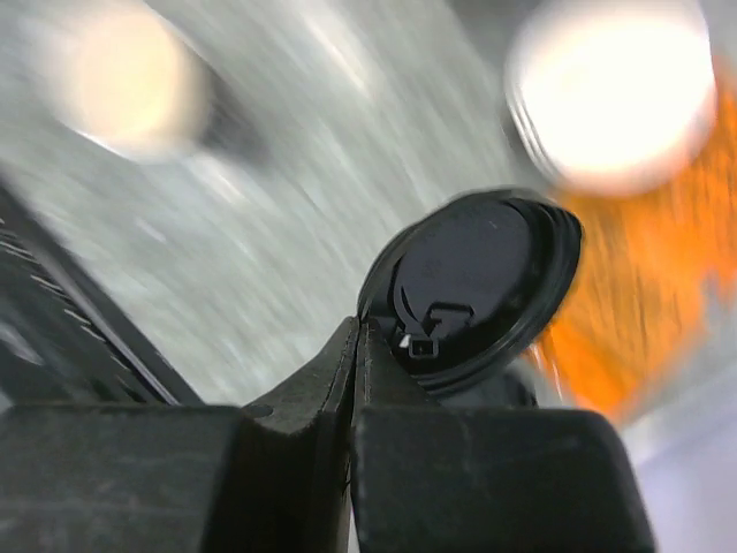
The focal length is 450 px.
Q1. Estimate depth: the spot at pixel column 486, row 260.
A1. around 5.8 inches

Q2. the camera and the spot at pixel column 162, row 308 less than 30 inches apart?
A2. yes

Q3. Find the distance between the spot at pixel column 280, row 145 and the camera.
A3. around 15.3 inches

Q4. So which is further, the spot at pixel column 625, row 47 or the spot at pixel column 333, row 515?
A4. the spot at pixel column 625, row 47

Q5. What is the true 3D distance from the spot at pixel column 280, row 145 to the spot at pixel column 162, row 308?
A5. around 7.3 inches

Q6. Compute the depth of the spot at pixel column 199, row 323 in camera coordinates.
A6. around 16.5 inches

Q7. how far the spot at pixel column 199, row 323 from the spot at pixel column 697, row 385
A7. around 18.0 inches

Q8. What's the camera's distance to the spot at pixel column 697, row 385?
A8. around 15.9 inches

